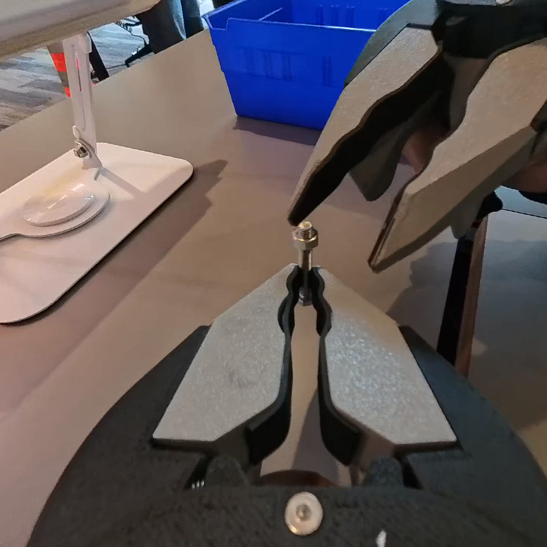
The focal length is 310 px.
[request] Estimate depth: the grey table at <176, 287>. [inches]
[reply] around 10 inches
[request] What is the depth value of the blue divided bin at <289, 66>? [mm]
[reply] around 353 millimetres
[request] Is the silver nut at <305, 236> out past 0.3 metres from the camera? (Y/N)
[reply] N
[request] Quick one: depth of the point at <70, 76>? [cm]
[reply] around 30 centimetres
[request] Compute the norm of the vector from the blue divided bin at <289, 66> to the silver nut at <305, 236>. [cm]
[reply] around 31 centimetres
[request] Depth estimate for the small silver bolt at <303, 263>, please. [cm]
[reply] around 13 centimetres
